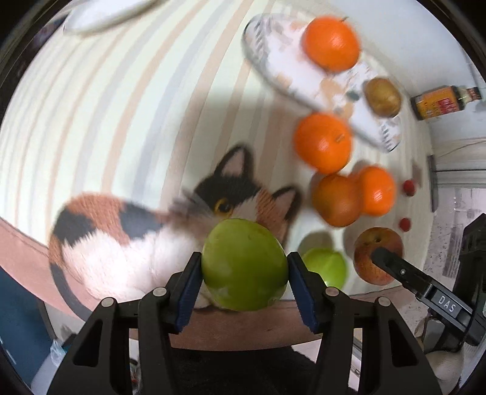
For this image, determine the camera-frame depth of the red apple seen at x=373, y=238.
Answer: 15.9 cm
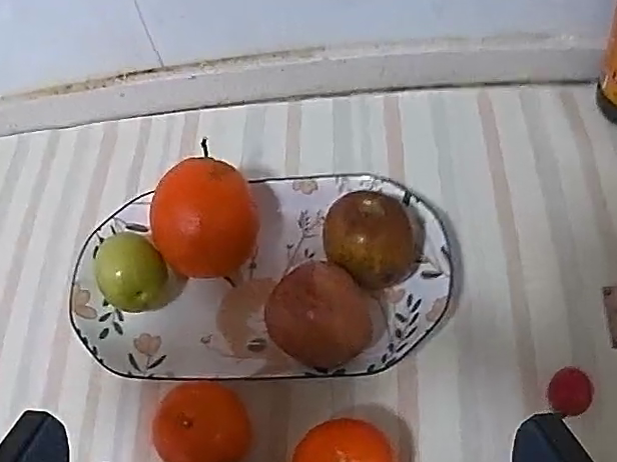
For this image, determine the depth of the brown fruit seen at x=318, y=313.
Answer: 36.2 cm
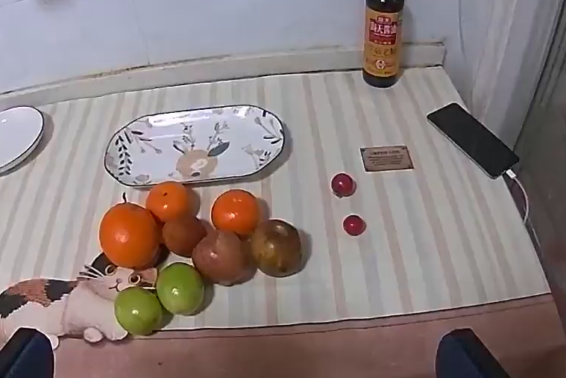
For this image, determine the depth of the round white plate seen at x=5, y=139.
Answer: 79.2 cm
